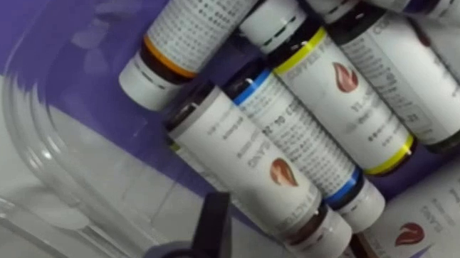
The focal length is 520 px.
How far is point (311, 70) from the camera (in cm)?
18.2
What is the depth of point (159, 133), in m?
0.22
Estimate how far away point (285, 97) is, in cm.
19.0
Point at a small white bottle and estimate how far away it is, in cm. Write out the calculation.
Location: (208, 126)
Edges: (239, 200), (285, 154)
Apparent size = √((285 - 239)² + (200 - 154)²) = 65 px
True size ≈ 2.3 cm
Depth = focal length × true size / apparent size = 520 × 2.3 / 65 = 18.4 cm
